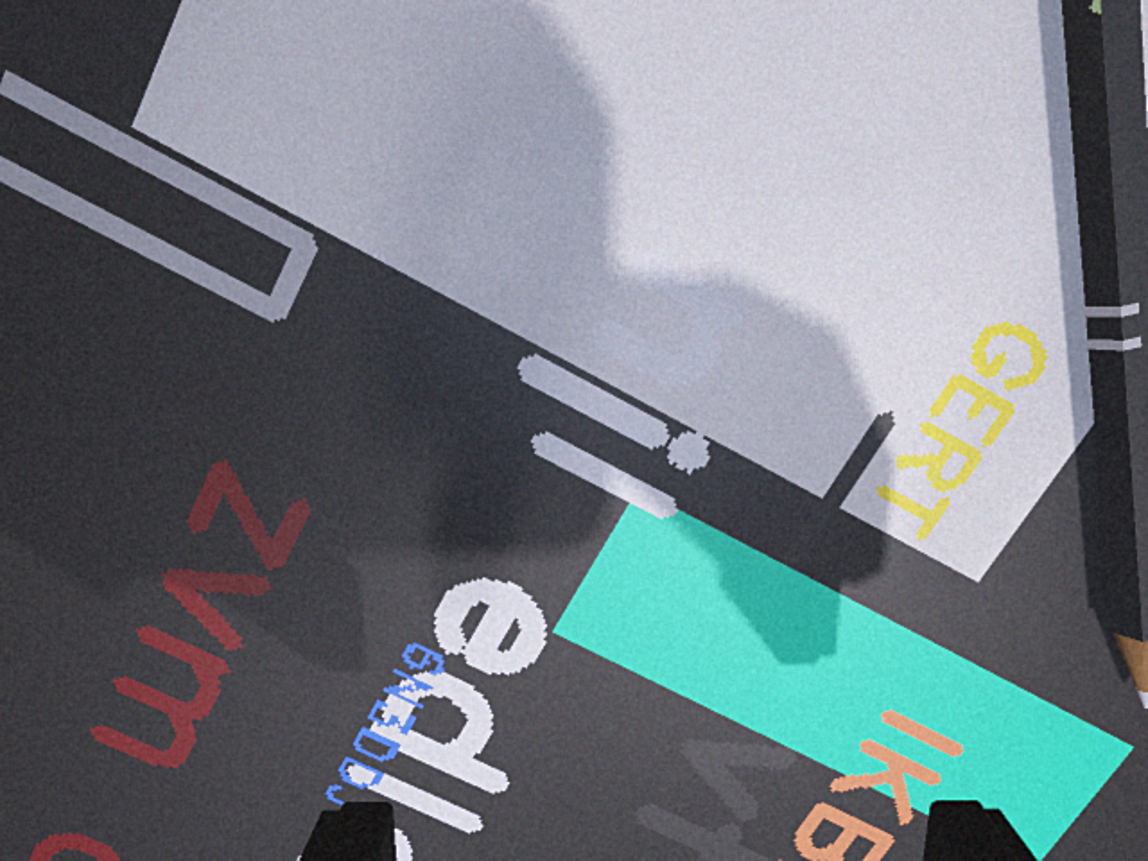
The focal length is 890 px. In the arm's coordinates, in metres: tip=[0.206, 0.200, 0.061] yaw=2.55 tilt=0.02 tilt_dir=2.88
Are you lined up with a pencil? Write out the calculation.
Pencil: pixel (1114, 291)
Where the gripper would land: (634, 687)
Gap right in the image ≈ 0.064 m
Gap up in the image ≈ 0.066 m
Image right, in the arm's axes = (cos(yaw), sin(yaw)) = (cos(2.55), sin(2.55)) = (-0.830, 0.558)
Image up, in the arm's axes = (-sin(yaw), cos(yaw)) = (-0.558, -0.830)
Move = gap right × image right + gap up × image up = 0.064 × (-0.830, 0.558) + 0.066 × (-0.558, -0.830) = (-0.090, -0.019) m
New position = tip + move = (0.206, 0.200) + (-0.090, -0.019) = (0.116, 0.181) m
Length of the move = √((-0.090)² + (-0.019)²) = 0.092 m
Lined up (within 0.02 m)? 0.092 ≥ 0.02, so no
